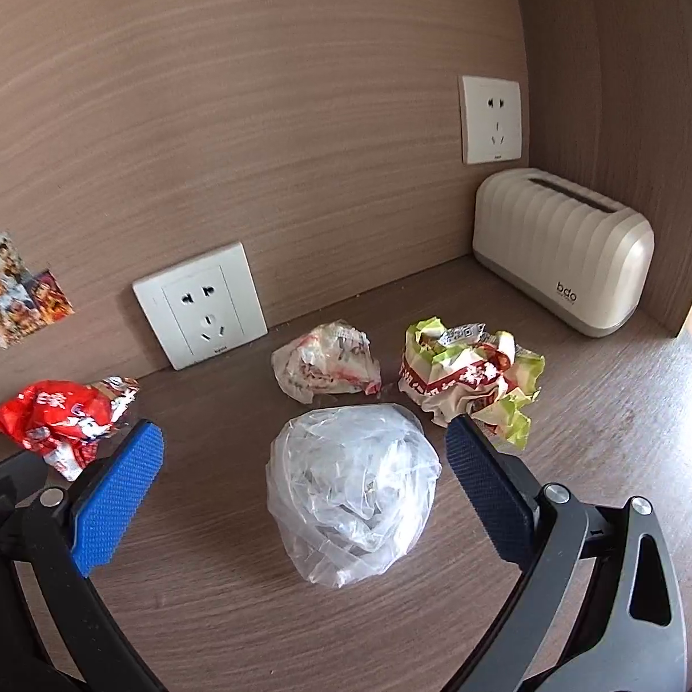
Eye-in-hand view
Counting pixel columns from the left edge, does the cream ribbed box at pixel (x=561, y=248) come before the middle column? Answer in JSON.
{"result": "no"}

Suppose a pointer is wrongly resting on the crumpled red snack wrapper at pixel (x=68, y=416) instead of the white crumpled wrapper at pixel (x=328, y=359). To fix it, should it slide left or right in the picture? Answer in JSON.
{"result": "right"}

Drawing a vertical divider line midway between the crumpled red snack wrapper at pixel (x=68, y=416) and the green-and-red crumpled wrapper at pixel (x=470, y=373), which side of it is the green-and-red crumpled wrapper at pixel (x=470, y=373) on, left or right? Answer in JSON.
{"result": "right"}

